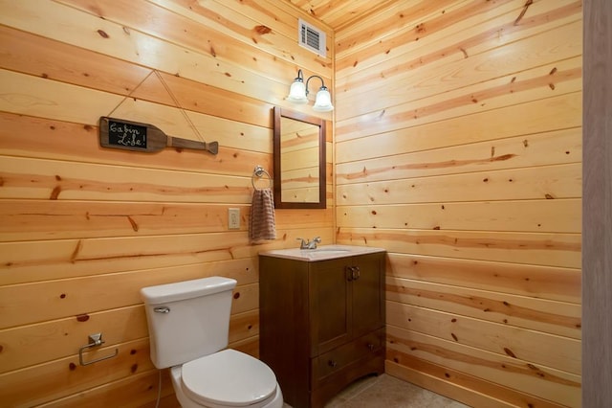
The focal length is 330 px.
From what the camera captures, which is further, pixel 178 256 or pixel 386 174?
pixel 386 174

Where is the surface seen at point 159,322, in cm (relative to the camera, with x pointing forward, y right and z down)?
(152, -67, 54)

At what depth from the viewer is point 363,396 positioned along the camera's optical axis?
2008mm

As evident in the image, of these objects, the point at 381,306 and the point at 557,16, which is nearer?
the point at 557,16

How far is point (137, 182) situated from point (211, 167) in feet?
1.35

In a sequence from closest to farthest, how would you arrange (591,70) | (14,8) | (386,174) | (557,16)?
(591,70) → (14,8) → (557,16) → (386,174)

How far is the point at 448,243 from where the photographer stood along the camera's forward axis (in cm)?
201

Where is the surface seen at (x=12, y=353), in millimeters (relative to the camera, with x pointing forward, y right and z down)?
(1326, -1162, 594)

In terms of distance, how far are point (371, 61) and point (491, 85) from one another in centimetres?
88

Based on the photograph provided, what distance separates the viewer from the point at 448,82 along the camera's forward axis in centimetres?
203

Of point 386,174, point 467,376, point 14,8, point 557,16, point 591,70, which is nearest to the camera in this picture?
point 591,70

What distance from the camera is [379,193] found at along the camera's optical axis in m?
2.36

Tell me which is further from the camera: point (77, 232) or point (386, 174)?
point (386, 174)

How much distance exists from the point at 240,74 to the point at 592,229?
73.5 inches

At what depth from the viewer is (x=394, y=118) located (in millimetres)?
2283

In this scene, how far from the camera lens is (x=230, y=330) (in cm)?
198

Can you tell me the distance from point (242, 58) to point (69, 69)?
37.3 inches

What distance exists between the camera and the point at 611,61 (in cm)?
93

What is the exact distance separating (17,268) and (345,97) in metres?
2.21

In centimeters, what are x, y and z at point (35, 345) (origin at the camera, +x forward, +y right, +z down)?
(137, -111, 58)

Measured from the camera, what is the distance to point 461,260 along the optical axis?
1960 millimetres

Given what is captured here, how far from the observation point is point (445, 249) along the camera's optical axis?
2.03 m

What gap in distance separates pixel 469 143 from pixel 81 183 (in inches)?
79.3
